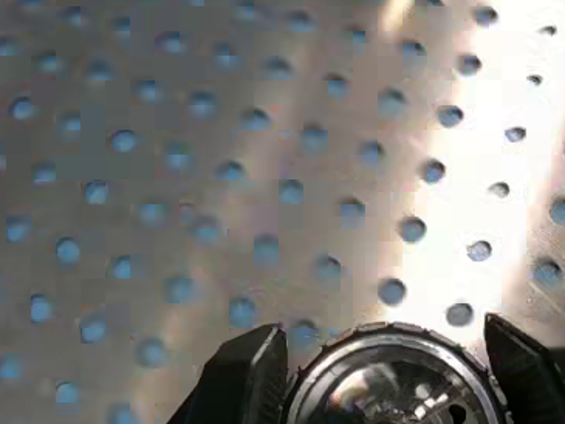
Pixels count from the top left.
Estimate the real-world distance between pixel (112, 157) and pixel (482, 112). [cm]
roughly 9.3 cm
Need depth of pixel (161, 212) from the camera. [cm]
roughly 15.2 cm
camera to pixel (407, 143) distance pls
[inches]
roughly 5.8 in
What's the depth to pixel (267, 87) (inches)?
roughly 6.3 in
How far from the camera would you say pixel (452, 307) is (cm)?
roughly 13.0 cm
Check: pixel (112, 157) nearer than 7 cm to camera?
no
